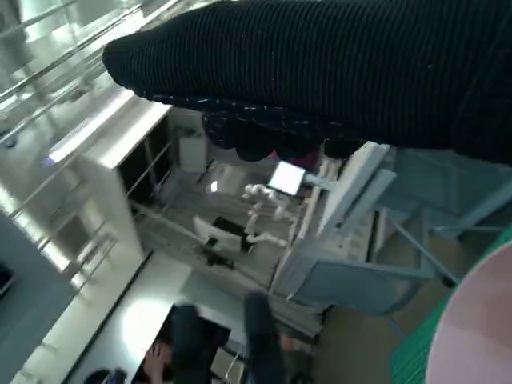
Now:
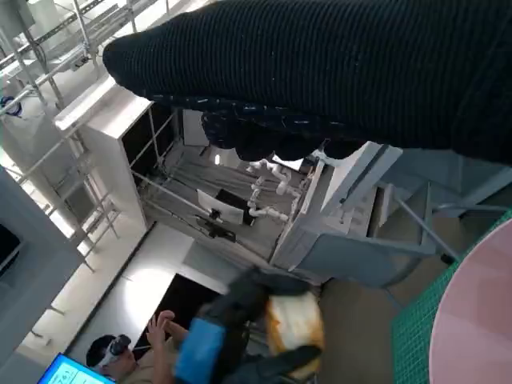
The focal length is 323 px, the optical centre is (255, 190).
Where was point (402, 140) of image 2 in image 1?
on the gripper
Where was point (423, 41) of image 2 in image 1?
on the gripper
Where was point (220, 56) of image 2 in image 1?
moved
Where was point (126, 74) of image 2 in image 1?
on the gripper
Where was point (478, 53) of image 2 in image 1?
on the gripper
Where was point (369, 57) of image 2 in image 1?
on the gripper
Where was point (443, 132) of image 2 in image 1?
on the gripper
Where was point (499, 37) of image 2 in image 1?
on the gripper
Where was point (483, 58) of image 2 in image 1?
on the gripper
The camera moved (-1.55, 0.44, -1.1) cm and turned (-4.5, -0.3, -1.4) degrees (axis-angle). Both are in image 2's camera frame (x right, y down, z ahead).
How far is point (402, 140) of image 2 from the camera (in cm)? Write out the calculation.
Same point in image 1: it moves with the camera, so can't triangulate
Estimated depth ~ 7.9 cm
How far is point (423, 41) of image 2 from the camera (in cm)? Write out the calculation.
Same point in image 1: it moves with the camera, so can't triangulate
Estimated depth ~ 6.8 cm
